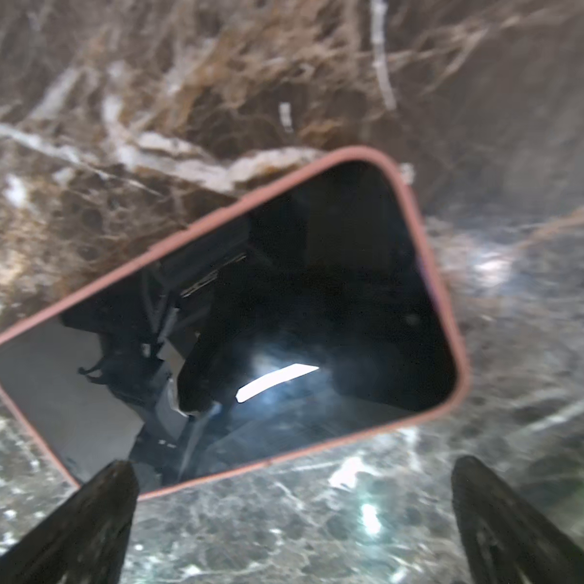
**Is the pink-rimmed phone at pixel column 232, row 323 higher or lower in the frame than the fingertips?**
higher

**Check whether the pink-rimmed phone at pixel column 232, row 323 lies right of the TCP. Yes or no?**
no

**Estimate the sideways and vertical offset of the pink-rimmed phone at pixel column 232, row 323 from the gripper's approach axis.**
1.8 centimeters left / 3.3 centimeters up

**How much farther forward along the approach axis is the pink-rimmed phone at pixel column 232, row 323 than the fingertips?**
2.5 centimeters

